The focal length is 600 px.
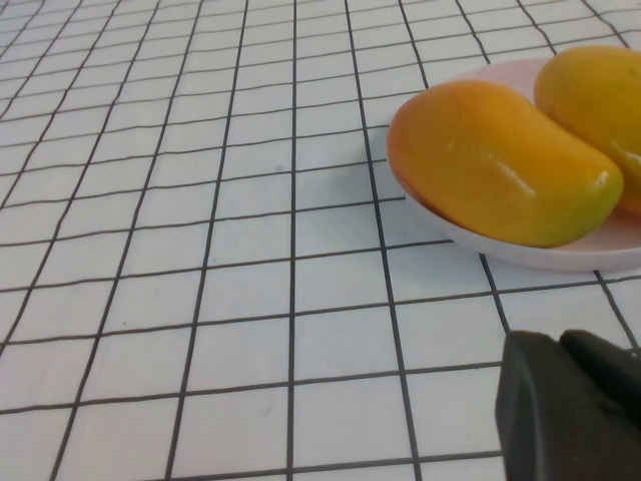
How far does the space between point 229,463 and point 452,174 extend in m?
0.165

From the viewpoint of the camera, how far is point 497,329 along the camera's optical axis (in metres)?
0.276

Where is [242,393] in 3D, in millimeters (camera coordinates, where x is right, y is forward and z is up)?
(-33, 272, -65)

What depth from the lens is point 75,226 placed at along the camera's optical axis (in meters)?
0.384

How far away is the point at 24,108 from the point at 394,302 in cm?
39.4

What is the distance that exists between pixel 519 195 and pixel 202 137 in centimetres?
25.0

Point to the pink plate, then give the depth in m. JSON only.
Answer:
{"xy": [522, 251], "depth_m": 0.281}

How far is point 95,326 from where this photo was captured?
318 millimetres

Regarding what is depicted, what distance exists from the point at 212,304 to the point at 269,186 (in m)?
0.100

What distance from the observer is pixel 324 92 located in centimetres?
46.5

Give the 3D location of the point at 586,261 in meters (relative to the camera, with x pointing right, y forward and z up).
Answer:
(0.124, 0.279, -0.006)

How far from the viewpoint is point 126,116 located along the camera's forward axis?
48.3 centimetres

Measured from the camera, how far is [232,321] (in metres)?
0.305

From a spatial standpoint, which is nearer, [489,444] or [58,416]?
[489,444]

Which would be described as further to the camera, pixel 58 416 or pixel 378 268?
pixel 378 268

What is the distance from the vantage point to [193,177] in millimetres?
405

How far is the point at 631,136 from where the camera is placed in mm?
279

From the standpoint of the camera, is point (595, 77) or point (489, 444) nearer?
point (489, 444)
